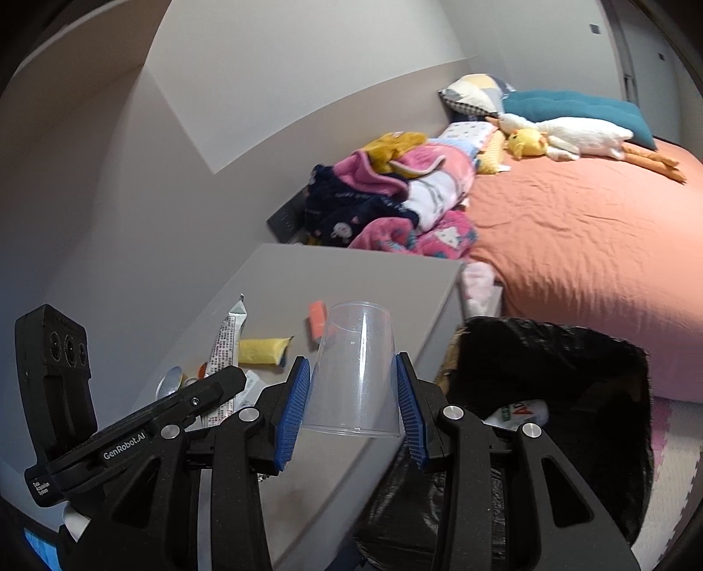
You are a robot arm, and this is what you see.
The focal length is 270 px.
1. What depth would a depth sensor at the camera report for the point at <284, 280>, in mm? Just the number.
483
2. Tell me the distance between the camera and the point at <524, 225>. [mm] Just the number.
693
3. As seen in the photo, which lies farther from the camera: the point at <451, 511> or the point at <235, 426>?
point at <235, 426>
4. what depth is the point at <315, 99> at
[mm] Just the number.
655
